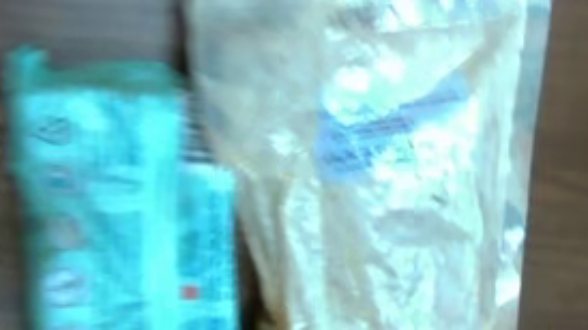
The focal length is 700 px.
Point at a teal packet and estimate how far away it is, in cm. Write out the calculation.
Pixel: (127, 245)
Opposite edges: (23, 233), (230, 211)
Size in pixels = √((230 - 23)² + (233 - 211)²) = 208 px
True size ≈ 6.9 cm
Depth = focal length · true size / size in pixels = 700 · 6.9 / 208 = 23.2 cm
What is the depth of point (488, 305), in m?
0.294
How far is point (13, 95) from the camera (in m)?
0.221
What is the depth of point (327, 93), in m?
0.249
